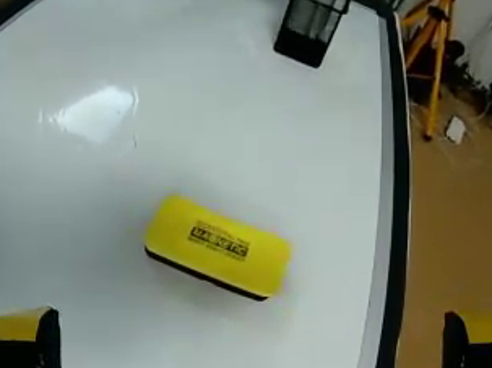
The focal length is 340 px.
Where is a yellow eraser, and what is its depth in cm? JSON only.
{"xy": [223, 250], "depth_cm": 25.6}
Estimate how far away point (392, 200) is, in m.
0.356
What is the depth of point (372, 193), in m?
0.354
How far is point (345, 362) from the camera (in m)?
0.244
